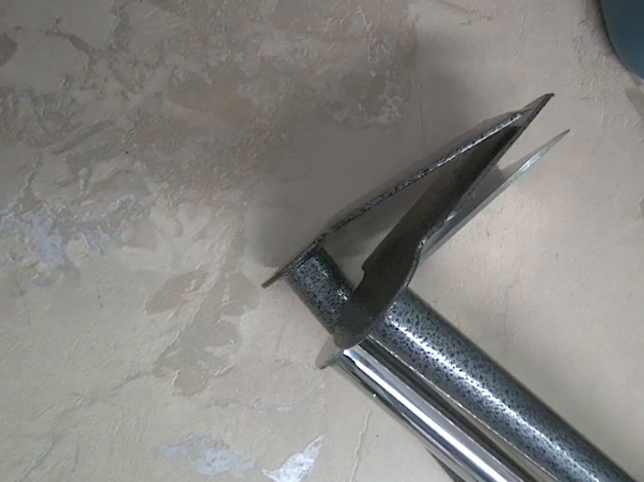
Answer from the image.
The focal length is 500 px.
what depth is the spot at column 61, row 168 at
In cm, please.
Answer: Roughly 24.5 cm
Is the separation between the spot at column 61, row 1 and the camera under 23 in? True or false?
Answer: True
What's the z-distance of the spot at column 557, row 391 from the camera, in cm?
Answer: Roughly 24.7 cm
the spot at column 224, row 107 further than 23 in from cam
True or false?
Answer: False
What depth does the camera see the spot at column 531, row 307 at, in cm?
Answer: Roughly 25.1 cm
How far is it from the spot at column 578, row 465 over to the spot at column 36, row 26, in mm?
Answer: Roughly 285 mm
